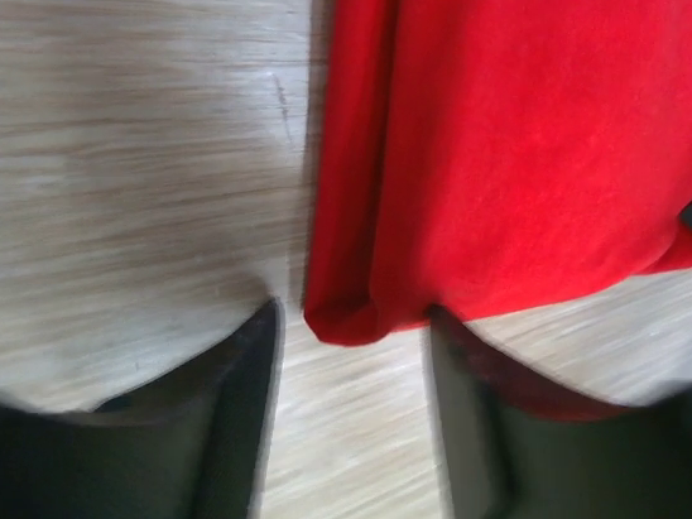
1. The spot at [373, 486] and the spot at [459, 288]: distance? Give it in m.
0.130 m.
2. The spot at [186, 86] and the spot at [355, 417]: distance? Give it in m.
0.146 m.
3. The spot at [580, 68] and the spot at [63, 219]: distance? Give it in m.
0.147 m.
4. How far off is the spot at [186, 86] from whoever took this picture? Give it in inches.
4.3 in.
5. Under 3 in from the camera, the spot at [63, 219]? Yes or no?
No.
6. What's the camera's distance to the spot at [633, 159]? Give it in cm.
18.1 cm.
